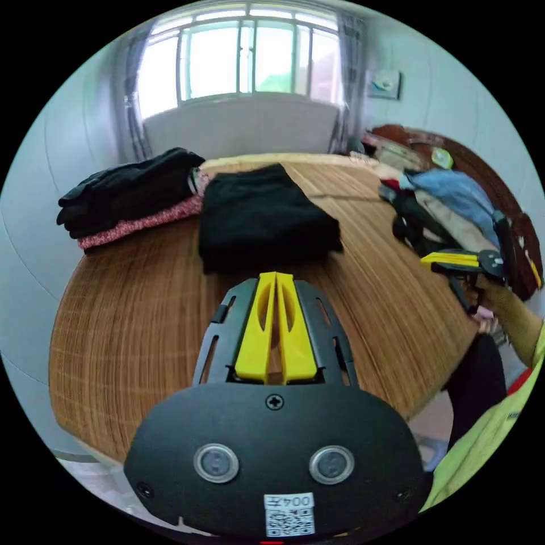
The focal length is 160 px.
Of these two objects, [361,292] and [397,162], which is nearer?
[361,292]

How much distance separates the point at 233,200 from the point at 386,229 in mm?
783

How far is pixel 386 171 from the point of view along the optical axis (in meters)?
1.443

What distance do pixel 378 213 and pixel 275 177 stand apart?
666 millimetres

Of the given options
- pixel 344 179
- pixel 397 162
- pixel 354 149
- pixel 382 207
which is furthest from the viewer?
pixel 354 149

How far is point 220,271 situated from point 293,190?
1.441ft

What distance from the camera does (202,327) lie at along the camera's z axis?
1.330ft

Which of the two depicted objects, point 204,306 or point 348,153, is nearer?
point 204,306

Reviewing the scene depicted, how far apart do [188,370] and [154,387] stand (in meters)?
0.117

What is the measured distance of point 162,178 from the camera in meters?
0.503

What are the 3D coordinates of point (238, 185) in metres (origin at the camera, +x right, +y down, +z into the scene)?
(-0.150, -0.391, 0.606)

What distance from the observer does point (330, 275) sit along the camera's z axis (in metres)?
0.523

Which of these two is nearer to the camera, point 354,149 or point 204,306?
point 204,306

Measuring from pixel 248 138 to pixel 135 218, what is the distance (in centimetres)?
263.7

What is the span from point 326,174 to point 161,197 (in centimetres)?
128.2

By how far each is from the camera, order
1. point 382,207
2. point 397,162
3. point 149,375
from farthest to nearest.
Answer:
point 397,162, point 382,207, point 149,375

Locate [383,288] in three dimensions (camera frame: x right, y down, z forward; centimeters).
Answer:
(38.9, 3.7, 49.0)

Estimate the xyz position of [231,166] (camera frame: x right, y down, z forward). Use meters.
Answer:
(-0.410, -1.075, 1.308)

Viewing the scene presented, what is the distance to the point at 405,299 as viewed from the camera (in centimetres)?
45.8

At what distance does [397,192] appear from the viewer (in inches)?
36.05

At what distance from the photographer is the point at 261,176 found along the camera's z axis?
0.668 metres

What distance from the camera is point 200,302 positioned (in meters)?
0.453

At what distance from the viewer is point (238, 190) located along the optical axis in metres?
0.589
